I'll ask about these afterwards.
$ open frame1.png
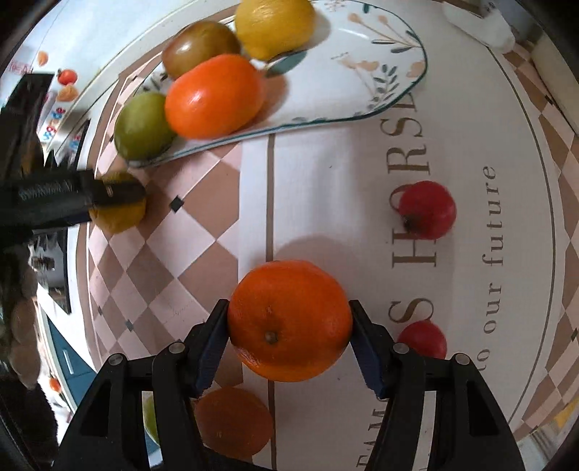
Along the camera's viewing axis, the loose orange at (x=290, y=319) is 8.4 cm out.
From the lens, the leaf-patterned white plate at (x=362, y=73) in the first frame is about 11.4 cm away.
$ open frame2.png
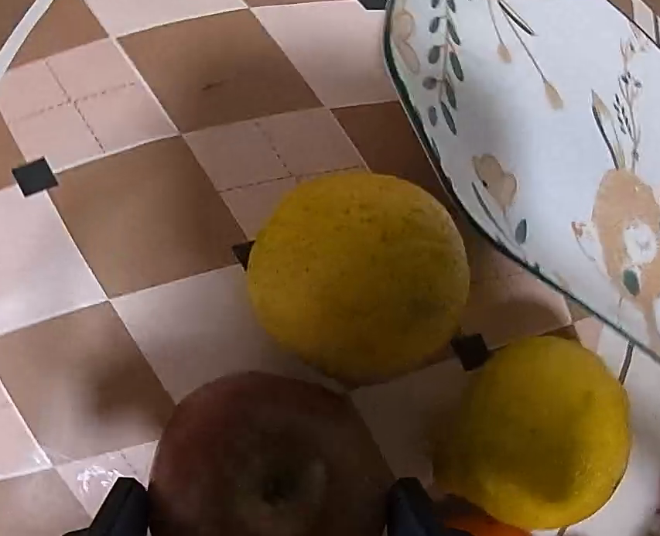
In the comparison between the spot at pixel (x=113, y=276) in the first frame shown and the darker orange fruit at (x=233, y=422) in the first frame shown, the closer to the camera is the darker orange fruit at (x=233, y=422) in the first frame shown.
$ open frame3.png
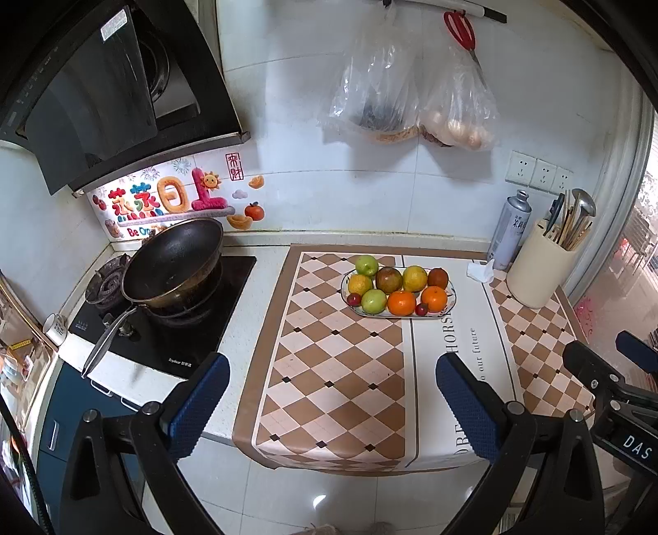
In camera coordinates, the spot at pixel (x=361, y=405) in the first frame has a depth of 11.8 cm.
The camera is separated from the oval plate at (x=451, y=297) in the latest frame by 55.4 cm.
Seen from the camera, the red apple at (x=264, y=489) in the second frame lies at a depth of 9.1 cm.
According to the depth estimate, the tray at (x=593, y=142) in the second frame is 18.4 cm from the camera.
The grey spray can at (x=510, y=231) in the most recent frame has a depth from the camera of 55.4 cm.
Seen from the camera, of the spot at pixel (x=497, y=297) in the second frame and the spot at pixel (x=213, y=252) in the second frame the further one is the spot at pixel (x=497, y=297) in the second frame.
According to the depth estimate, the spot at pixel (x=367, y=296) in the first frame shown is 12.1 cm from the camera.
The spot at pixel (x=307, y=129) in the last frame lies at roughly 51.6 cm from the camera.
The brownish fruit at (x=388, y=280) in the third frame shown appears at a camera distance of 55.8 cm.
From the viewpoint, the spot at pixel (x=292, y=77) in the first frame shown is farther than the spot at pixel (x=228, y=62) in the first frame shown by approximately 4.0 cm.
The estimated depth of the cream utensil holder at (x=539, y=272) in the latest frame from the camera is 46.9 cm.
